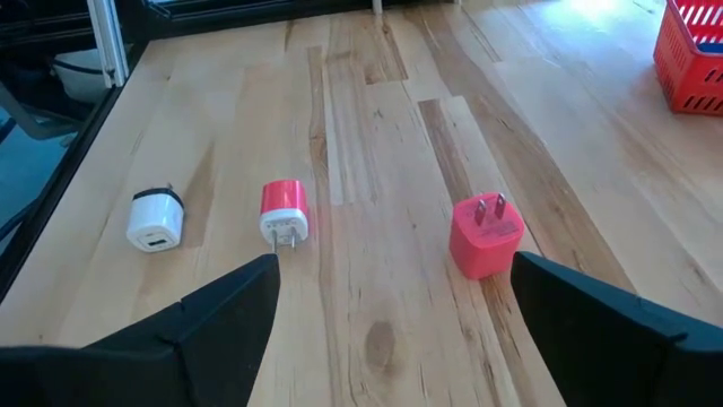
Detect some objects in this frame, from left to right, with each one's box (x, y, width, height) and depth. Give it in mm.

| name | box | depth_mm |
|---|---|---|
| white black usb charger | [127, 188, 57, 64] | 243 |
| red white usb charger | [260, 180, 50, 72] | 236 |
| pink power adapter | [450, 193, 74, 86] | 203 |
| red plastic basket | [654, 0, 69, 115] | 280 |

